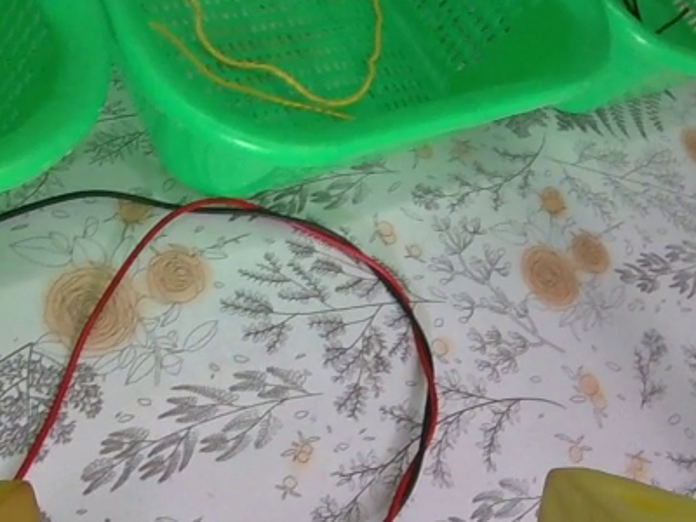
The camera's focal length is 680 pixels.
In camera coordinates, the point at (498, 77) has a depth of 403 millimeters.
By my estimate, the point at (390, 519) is 296 millimeters from the camera.
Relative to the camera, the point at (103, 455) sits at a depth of 261 millimeters.
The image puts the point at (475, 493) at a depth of 326 millimeters.
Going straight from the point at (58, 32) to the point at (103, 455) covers 161 millimeters.
